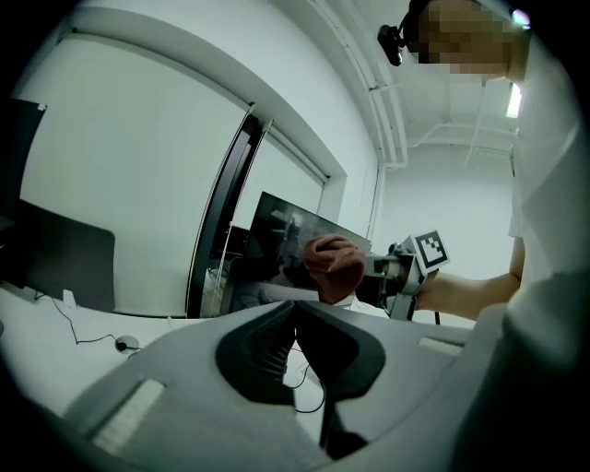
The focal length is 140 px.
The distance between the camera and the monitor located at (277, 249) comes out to 0.39 m.
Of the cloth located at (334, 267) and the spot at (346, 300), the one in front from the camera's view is the cloth located at (334, 267).
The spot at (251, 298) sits 0.37 m from the camera.
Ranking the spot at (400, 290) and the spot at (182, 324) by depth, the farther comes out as the spot at (182, 324).
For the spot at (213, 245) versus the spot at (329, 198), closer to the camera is the spot at (213, 245).
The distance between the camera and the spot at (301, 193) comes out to 1.04 m.
